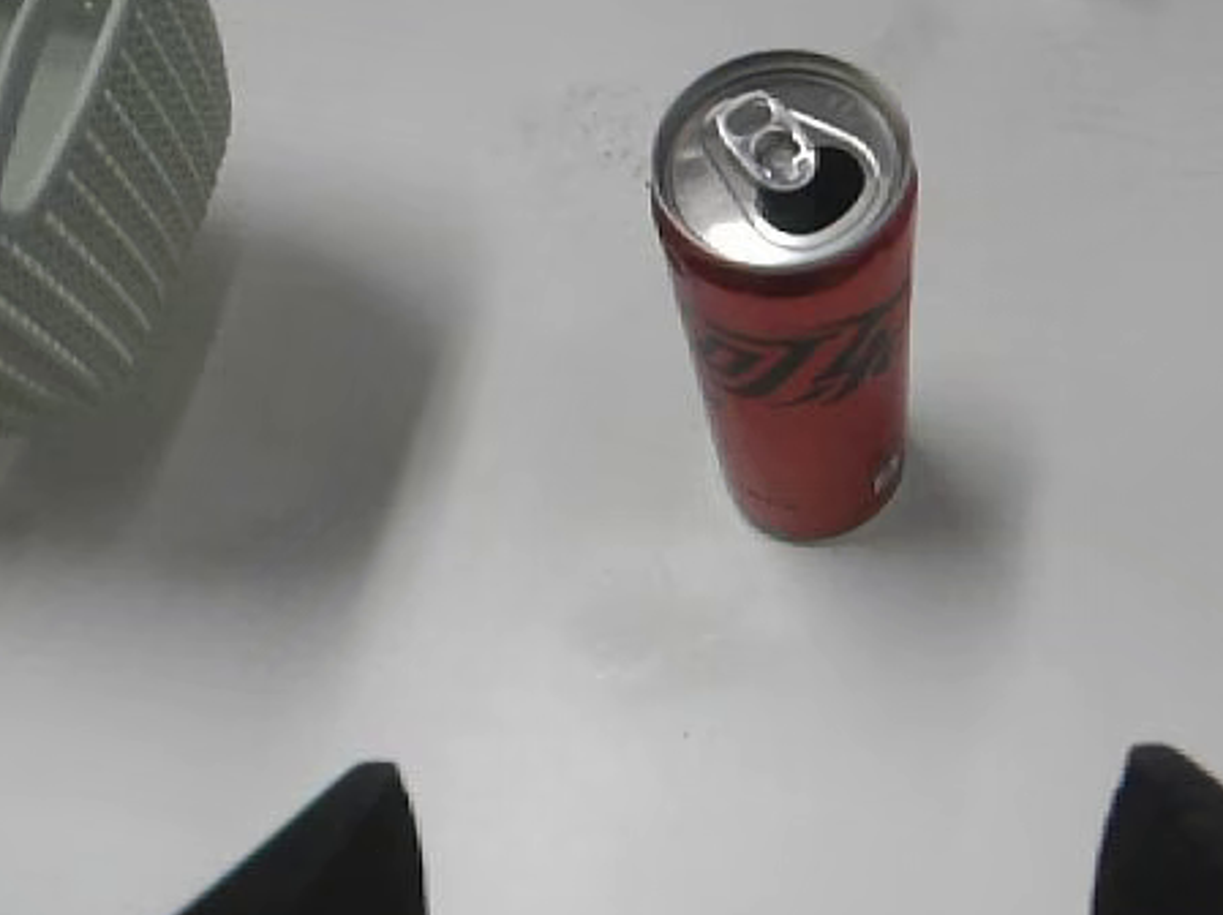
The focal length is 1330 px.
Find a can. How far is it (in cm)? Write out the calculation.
Pixel: (780, 164)
Edges: (676, 295), (908, 295)
Apparent span = 908 - 676 = 232 px
Physical span ≈ 4.9 cm
Distance from the camera = focal length · physical span / apparent span = 1330 · 4.9 / 232 = 28.1 cm
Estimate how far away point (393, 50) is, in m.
0.47
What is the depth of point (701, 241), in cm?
26.1
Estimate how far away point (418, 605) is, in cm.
39.0
